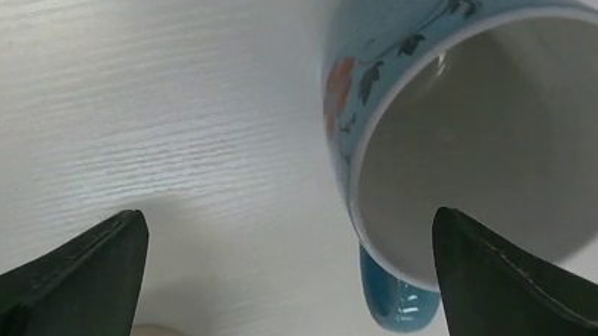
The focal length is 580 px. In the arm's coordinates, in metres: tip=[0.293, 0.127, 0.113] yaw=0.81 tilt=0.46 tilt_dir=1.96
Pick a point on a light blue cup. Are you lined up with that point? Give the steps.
Light blue cup: at (484, 94)
Where the gripper would land: (243, 95)
Offset right in the picture ≈ 0.084 m
Offset up in the picture ≈ 0.008 m
Picture right, in the arm's axes = (cos(yaw), sin(yaw)) = (cos(0.81), sin(0.81)) = (0.689, 0.724)
Picture up, in the arm's axes = (-sin(yaw), cos(yaw)) = (-0.724, 0.689)
Move = offset right × picture right + offset up × picture up = 0.084 × (0.689, 0.724) + 0.008 × (-0.724, 0.689) = (0.052, 0.066) m
Goal = tip + move = (0.293, 0.127) + (0.052, 0.066) = (0.345, 0.193) m
Length of the move = √(0.052² + 0.066²) = 0.084 m
Lined up (within 0.02 m)? 0.084 ≥ 0.02, so no
